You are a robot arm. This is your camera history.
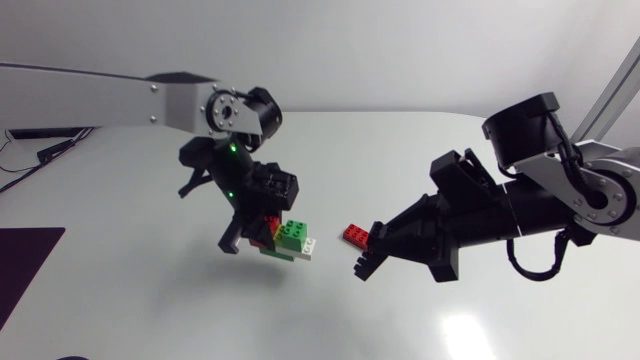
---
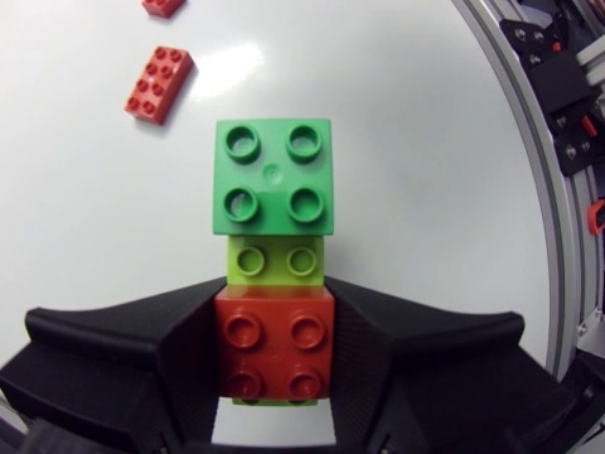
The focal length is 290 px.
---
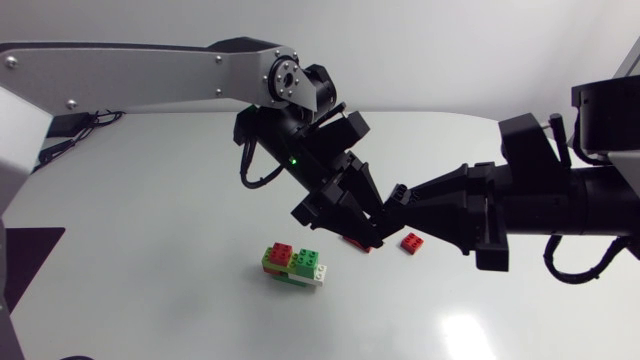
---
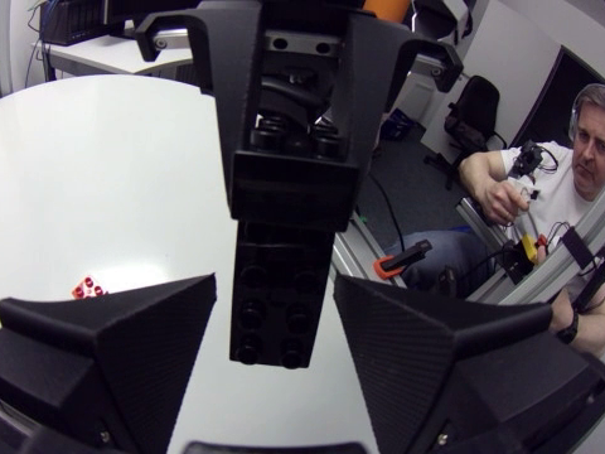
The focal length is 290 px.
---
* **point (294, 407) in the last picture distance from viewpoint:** 25.5 centimeters
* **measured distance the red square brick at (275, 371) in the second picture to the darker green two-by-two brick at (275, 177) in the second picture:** 5.3 centimeters
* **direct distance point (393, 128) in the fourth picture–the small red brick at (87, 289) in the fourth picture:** 284.8 centimeters
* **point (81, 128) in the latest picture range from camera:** 40.6 centimeters
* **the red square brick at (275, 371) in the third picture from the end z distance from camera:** 7.2 centimeters
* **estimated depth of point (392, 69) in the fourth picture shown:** 8.6 centimeters
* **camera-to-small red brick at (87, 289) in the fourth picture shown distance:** 23.3 centimeters
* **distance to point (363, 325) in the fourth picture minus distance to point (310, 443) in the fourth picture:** -13.7 centimeters
